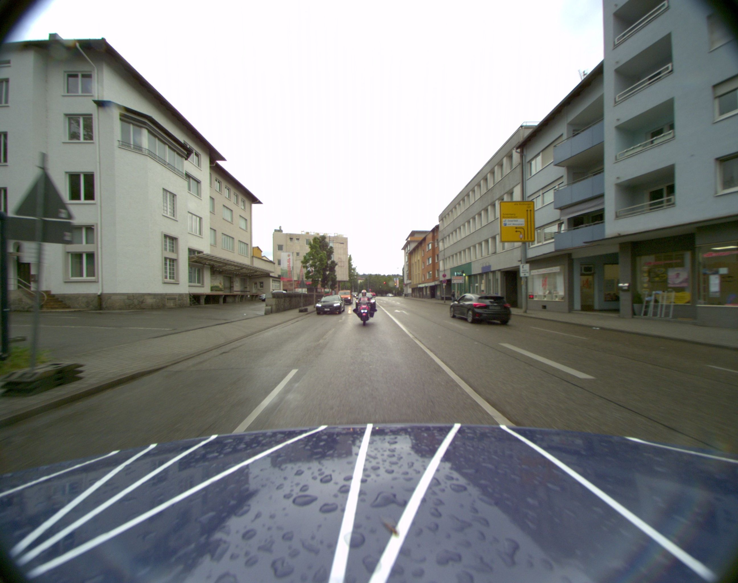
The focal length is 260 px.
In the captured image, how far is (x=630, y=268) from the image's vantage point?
12846 mm

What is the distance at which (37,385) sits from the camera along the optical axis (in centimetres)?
393

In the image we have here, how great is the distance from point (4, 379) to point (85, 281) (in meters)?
18.6

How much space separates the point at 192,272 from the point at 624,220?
34.8 m

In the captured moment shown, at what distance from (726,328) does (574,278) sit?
7.39m

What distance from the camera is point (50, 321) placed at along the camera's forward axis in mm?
12518

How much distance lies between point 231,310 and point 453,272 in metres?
29.1

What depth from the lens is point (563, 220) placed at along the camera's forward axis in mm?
17182

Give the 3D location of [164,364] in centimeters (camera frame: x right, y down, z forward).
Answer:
(-507, 172, 638)

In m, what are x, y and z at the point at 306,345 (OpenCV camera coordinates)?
(-2.13, 1.68, 8.60)

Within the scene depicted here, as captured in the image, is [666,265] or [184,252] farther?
[184,252]

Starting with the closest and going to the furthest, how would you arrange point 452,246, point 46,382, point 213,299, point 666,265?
point 46,382, point 666,265, point 213,299, point 452,246

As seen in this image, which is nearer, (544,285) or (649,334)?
(649,334)

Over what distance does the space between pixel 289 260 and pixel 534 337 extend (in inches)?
916

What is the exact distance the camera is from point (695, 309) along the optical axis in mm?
11114

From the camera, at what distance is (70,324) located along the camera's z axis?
1159 cm

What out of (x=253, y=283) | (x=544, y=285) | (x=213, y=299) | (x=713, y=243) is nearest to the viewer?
(x=713, y=243)

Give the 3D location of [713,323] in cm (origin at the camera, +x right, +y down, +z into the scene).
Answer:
(1288, 110, 974)

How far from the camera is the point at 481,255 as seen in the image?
2936 centimetres

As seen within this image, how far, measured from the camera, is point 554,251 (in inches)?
639

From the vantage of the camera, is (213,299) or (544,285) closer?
(544,285)

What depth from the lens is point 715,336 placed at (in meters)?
8.66

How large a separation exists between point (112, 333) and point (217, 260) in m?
20.1
